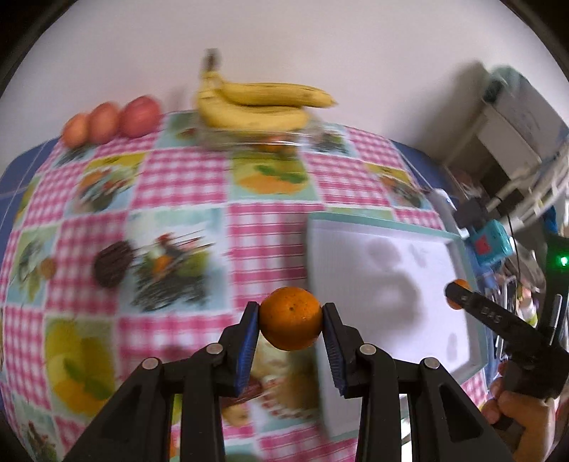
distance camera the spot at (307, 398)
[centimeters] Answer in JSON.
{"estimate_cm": 17.1}
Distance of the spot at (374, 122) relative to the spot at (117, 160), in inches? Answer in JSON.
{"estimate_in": 20.7}
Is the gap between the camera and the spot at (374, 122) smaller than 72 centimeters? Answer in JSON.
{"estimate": true}
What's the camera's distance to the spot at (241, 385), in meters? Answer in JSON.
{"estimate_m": 0.064}
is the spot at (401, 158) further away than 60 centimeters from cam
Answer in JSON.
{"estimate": false}
